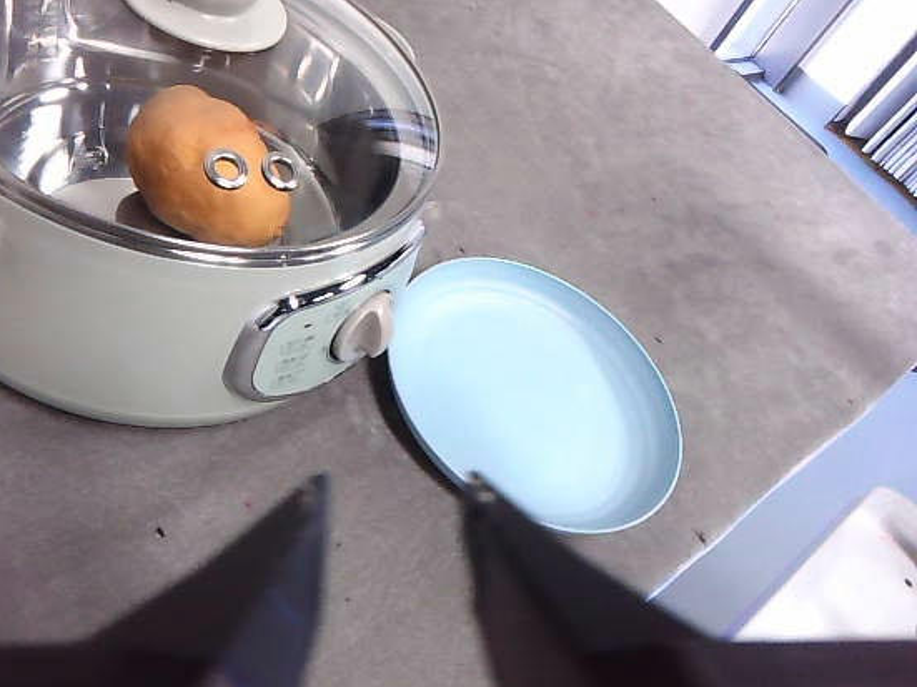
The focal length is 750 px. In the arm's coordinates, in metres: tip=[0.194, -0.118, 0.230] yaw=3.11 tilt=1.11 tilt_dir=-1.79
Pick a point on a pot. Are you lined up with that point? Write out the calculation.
Pot: pixel (104, 303)
Where the gripper would land if it went straight down: below the picture
Error right in the picture ≈ -0.074 m
Error up in the picture ≈ 0.133 m
Picture right, in the arm's axes = (cos(yaw), sin(yaw)) = (cos(3.11), sin(3.11)) = (-1.000, 0.032)
Picture up, in the arm's axes = (-sin(yaw), cos(yaw)) = (-0.032, -1.000)
Move = error right × picture right + error up × picture up = -0.074 × (-1.000, 0.032) + 0.133 × (-0.032, -1.000) = (0.070, -0.135) m
Target = tip + move = (0.194, -0.118) + (0.070, -0.135) = (0.264, -0.253) m
Distance to move = √(0.070² + (-0.135)²) = 0.152 m
Lined up (within 0.02 m)? 0.152 ≥ 0.02, so no
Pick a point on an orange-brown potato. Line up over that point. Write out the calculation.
Orange-brown potato: pixel (205, 163)
Where the gripper would land if it went straight down: below the picture
Error right in the picture ≈ -0.052 m
Error up in the picture ≈ 0.231 m
Picture right, in the arm's axes = (cos(yaw), sin(yaw)) = (cos(3.11), sin(3.11)) = (-1.000, 0.032)
Picture up, in the arm's axes = (-sin(yaw), cos(yaw)) = (-0.032, -1.000)
Move = error right × picture right + error up × picture up = -0.052 × (-1.000, 0.032) + 0.231 × (-0.032, -1.000) = (0.045, -0.233) m
Target = tip + move = (0.194, -0.118) + (0.045, -0.233) = (0.239, -0.351) m
Distance to move = √(0.045² + (-0.233)²) = 0.237 m
Already lined up (within 0.02 m)? 0.237 ≥ 0.02, so no
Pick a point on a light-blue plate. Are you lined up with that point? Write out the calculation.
Light-blue plate: pixel (536, 391)
Where the gripper would land if it went straight down: below the picture
Error right in the picture ≈ 0.173 m
Error up in the picture ≈ 0.227 m
Picture right, in the arm's axes = (cos(yaw), sin(yaw)) = (cos(3.11), sin(3.11)) = (-1.000, 0.032)
Picture up, in the arm's axes = (-sin(yaw), cos(yaw)) = (-0.032, -1.000)
Move = error right × picture right + error up × picture up = 0.173 × (-1.000, 0.032) + 0.227 × (-0.032, -1.000) = (-0.180, -0.221) m
Target = tip + move = (0.194, -0.118) + (-0.180, -0.221) = (0.014, -0.339) m
Distance to move = √((-0.180)² + (-0.221)²) = 0.285 m
Lined up (within 0.02 m)? 0.285 ≥ 0.02, so no
